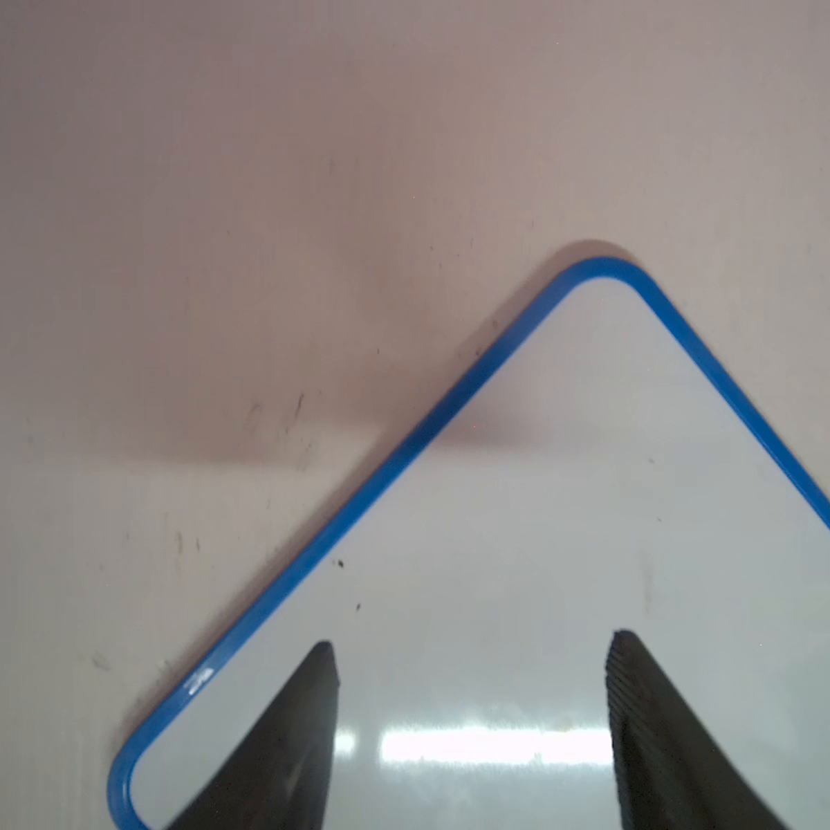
- So if I just push forward from here, do I pass within 0.86 inches of the whiteboard @ (594,496)?
a) Yes b) No
- b) No
- what is distance of the whiteboard @ (594,496) to the camera
a) 5.8 inches b) 3.6 inches
- a) 5.8 inches
